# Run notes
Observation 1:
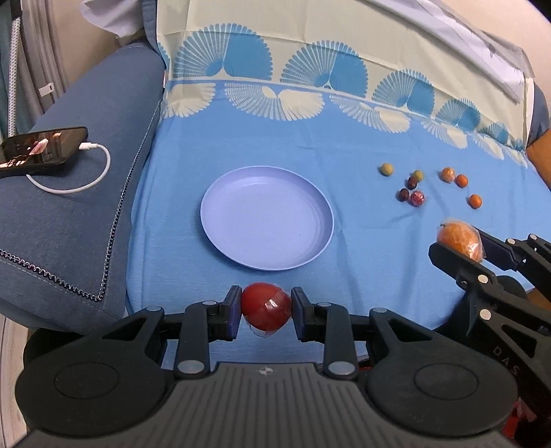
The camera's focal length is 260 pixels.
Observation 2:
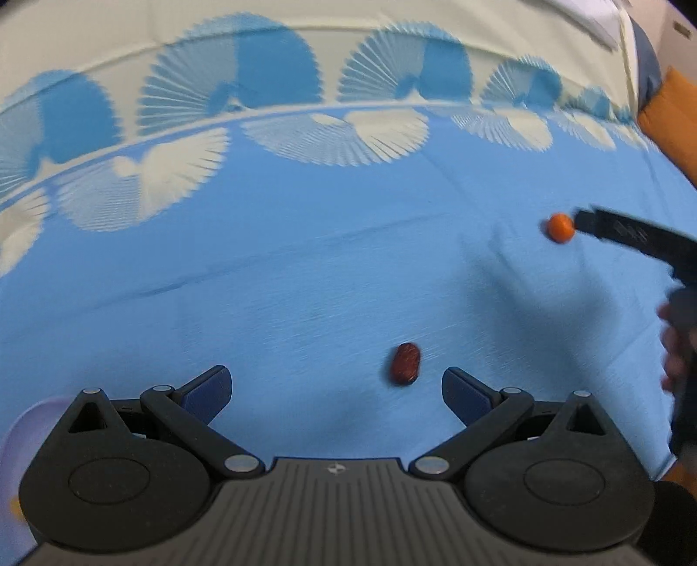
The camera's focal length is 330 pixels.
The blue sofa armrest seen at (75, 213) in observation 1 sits 22.2 cm from the camera.
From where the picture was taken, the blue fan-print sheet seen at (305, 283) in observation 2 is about 27.4 cm away.
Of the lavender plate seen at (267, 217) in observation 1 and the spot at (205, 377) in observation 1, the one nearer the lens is the spot at (205, 377) in observation 1.
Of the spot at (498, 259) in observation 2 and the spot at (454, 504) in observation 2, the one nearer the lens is the spot at (454, 504) in observation 2.
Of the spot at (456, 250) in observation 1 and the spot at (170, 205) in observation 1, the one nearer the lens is the spot at (456, 250) in observation 1.
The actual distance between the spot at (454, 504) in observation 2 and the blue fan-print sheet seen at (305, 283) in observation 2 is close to 23.7 cm.
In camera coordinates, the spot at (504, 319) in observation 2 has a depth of 25.6 cm.
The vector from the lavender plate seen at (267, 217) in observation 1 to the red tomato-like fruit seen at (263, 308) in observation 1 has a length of 26.9 cm.
